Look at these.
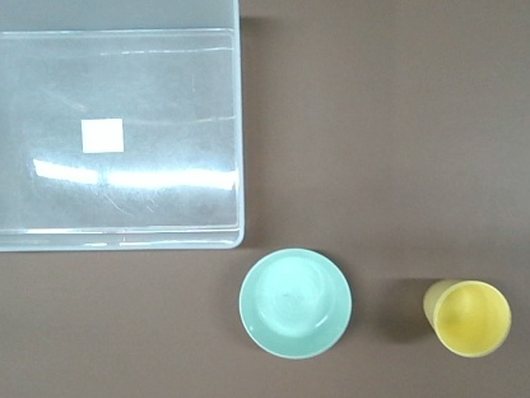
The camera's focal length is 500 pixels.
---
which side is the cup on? right
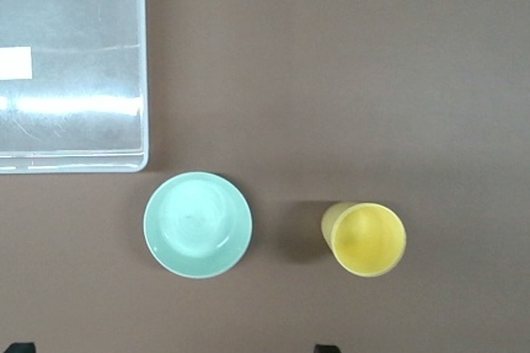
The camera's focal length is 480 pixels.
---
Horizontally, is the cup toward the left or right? right
